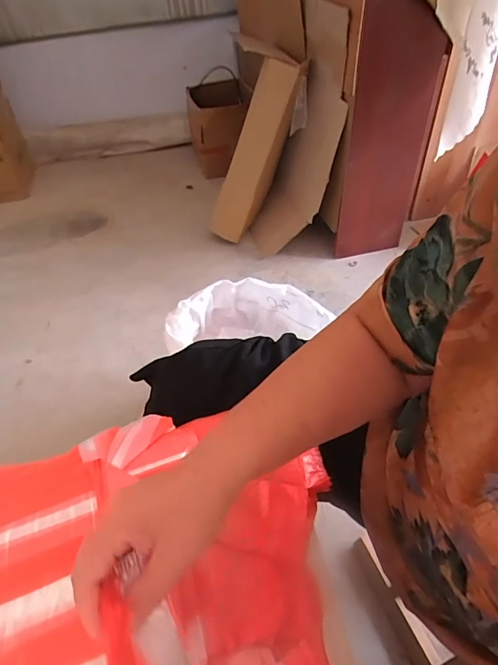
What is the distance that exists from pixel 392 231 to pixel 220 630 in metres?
1.329

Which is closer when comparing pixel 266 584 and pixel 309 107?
pixel 266 584

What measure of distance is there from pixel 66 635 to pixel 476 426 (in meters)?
0.357

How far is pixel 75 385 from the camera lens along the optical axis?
108.9 centimetres

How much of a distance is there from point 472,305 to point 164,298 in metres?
1.184

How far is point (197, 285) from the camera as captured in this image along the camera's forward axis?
1429mm

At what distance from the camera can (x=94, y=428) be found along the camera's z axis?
1.004 m

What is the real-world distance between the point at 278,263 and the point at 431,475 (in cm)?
113.6

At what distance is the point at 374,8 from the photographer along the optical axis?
0.908 m

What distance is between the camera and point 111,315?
1317 millimetres

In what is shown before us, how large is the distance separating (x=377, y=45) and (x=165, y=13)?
901mm

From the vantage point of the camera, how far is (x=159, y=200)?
1836 mm

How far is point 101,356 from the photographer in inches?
46.57

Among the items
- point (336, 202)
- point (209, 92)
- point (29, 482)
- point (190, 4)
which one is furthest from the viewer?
point (209, 92)

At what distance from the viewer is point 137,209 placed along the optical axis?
1.813m

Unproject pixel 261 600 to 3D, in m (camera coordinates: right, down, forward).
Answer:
(0.011, 0.240, 0.378)

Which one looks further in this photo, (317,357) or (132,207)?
(132,207)

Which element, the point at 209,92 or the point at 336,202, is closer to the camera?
the point at 336,202

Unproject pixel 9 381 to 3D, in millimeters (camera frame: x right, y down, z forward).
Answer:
(-653, 133, 1128)

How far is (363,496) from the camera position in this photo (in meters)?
0.513

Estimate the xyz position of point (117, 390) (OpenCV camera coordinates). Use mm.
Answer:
(-340, 151, 1079)

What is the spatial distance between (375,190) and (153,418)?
1.111m

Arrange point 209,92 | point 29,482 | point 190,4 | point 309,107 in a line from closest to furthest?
point 29,482
point 309,107
point 190,4
point 209,92
